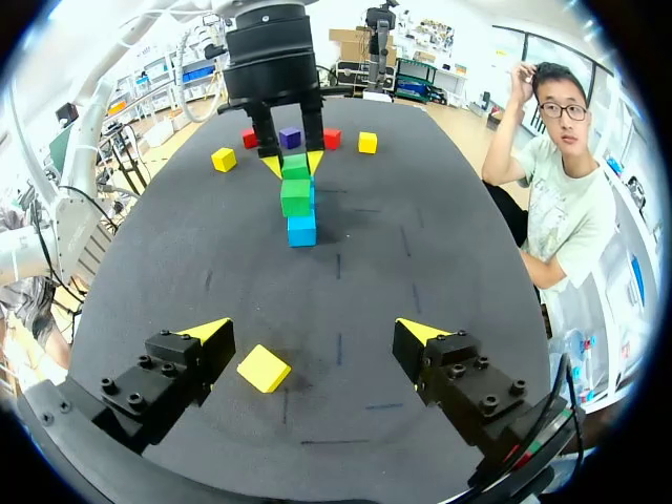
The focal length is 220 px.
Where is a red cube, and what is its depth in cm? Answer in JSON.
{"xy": [332, 135], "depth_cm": 36.5}
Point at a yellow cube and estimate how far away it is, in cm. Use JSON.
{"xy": [259, 368], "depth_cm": 14.7}
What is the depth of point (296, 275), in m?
0.231
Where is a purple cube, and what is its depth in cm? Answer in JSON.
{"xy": [290, 135], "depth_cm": 36.7}
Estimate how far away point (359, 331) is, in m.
0.196
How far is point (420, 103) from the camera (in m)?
2.853
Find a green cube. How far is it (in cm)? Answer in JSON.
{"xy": [295, 193], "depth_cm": 21.9}
